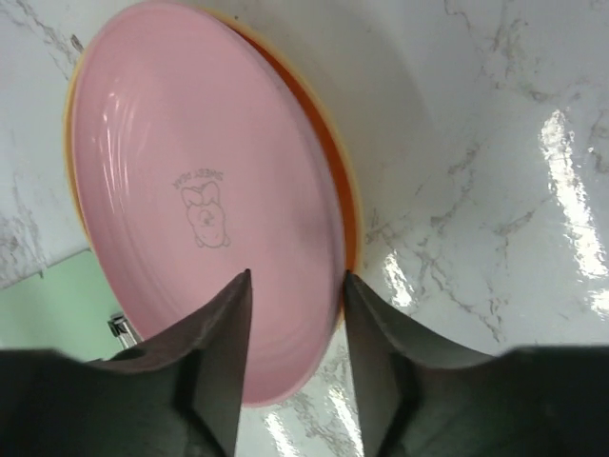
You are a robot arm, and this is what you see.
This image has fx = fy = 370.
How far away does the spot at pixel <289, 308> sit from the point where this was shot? 186 millimetres
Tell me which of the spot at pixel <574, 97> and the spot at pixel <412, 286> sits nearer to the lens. The spot at pixel <574, 97>
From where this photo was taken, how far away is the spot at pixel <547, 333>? 163 millimetres
